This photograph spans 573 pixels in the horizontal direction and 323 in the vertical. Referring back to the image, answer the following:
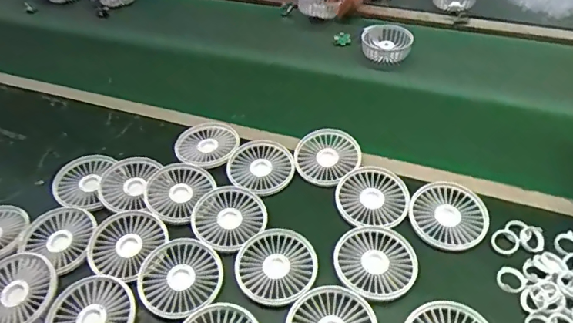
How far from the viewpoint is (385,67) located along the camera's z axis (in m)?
0.790

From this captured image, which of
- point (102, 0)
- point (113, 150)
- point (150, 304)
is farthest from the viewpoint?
point (102, 0)

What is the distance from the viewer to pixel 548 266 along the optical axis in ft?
1.584

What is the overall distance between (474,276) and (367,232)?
11.9 cm

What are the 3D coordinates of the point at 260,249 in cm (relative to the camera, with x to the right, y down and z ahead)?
(-2.8, 9.7, 52.1)

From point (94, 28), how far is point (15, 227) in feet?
1.461

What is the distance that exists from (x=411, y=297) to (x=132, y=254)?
0.307 m

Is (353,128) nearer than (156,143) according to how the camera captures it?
No

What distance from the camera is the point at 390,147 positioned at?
0.755 metres

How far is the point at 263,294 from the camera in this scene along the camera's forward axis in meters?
0.484

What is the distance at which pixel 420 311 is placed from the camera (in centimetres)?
46.1

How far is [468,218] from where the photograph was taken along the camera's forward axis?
0.529 metres

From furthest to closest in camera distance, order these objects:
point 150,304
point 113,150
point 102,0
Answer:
1. point 102,0
2. point 113,150
3. point 150,304

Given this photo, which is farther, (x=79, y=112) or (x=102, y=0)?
(x=102, y=0)

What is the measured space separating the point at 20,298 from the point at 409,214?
429 mm

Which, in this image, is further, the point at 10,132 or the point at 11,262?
the point at 10,132

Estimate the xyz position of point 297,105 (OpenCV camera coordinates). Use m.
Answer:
(0.019, -0.094, 0.783)

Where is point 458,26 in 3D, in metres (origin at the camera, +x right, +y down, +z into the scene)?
(0.320, -0.251, 0.848)

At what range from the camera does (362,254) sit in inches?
20.00

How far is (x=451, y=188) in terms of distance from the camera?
0.555 meters

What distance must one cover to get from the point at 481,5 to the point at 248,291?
69.8 cm

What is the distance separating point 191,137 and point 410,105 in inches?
13.82

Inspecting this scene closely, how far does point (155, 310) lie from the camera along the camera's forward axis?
0.477 metres
